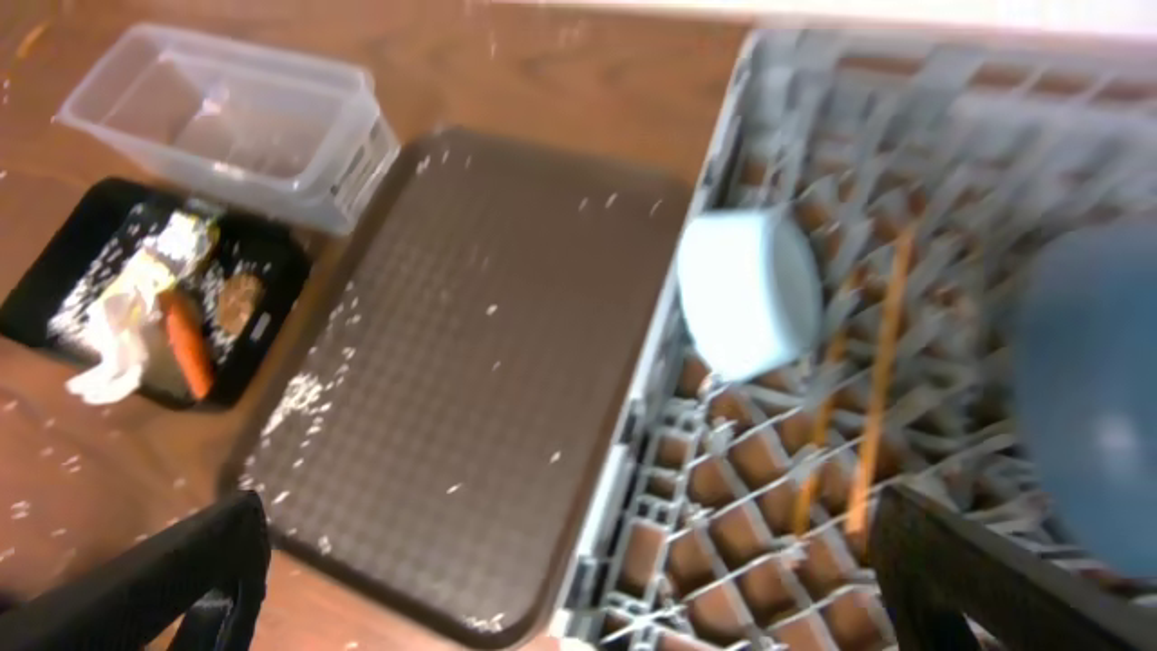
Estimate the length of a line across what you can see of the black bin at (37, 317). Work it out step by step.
True size: about 21.2 cm
Opposite edges: (92, 402), (205, 202)
Size in the image = sqrt((205 - 92)^2 + (402 - 202)^2) = 230 px
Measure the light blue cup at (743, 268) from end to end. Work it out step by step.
True size: about 10.4 cm
Opposite edges: (729, 210), (769, 370)
Size in the image = sqrt((769 - 729)^2 + (370 - 210)^2) = 165 px
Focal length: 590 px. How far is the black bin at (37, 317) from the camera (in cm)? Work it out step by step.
Distance = focal length * true size / size in the image = 590 * 21.2 / 230 = 54.4 cm
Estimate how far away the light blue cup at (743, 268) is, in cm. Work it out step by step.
Distance = focal length * true size / size in the image = 590 * 10.4 / 165 = 37.2 cm
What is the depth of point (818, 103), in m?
0.504
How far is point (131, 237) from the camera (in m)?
0.616
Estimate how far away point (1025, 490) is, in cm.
37.5
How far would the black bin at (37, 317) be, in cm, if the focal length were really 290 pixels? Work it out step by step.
Distance = focal length * true size / size in the image = 290 * 21.2 / 230 = 26.7 cm
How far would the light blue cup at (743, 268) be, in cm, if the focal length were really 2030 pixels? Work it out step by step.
Distance = focal length * true size / size in the image = 2030 * 10.4 / 165 = 128.0 cm
